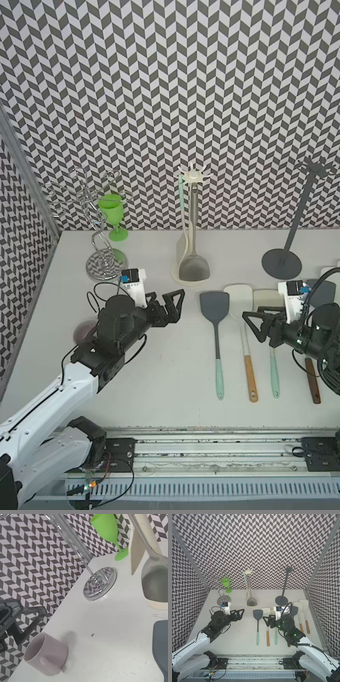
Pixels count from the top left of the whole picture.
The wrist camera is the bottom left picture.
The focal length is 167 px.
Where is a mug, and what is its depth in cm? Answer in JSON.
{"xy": [47, 653], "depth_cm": 45.5}
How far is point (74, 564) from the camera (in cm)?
85.9
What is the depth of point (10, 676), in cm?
69.6
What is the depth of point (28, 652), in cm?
49.2
